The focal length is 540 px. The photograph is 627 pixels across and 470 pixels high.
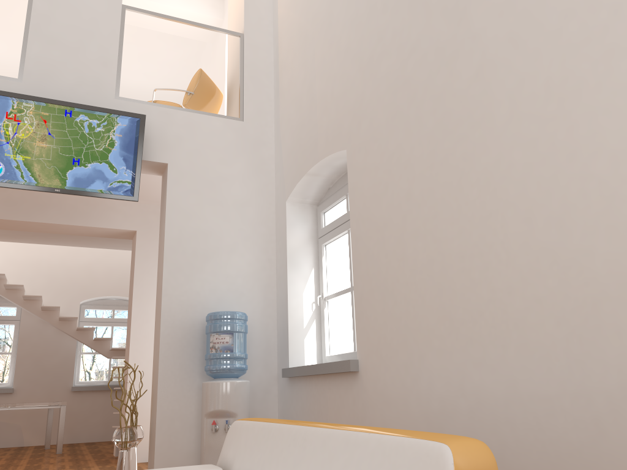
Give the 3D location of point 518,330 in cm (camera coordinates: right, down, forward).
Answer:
(94, 44, 250)

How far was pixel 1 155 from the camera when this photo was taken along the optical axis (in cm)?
462

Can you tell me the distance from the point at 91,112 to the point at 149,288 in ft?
10.0

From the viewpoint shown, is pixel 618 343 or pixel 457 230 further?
pixel 457 230

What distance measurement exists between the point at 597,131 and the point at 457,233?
3.08ft

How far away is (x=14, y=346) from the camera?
10229 mm

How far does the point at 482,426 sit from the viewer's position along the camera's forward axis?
2660 millimetres

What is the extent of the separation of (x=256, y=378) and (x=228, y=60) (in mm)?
3400

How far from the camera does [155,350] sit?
5.03 meters

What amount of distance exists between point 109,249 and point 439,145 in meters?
9.34

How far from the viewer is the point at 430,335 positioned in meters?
3.10

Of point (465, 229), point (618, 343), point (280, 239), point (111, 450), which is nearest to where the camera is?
point (618, 343)

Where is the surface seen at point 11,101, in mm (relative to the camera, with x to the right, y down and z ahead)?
(-2583, -1141, 4651)

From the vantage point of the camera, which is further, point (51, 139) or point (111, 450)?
point (111, 450)

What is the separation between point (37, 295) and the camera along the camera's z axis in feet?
33.9

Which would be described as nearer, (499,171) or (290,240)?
(499,171)

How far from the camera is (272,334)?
5.32 metres

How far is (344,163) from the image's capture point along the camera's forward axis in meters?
4.80

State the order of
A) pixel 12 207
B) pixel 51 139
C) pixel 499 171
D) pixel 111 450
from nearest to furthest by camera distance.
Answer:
1. pixel 499 171
2. pixel 51 139
3. pixel 12 207
4. pixel 111 450

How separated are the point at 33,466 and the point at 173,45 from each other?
5.37 meters

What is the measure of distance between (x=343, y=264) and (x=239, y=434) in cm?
278

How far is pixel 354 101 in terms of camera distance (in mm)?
4225

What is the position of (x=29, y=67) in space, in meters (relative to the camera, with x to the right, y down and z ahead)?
(-2.64, -1.56, 5.04)
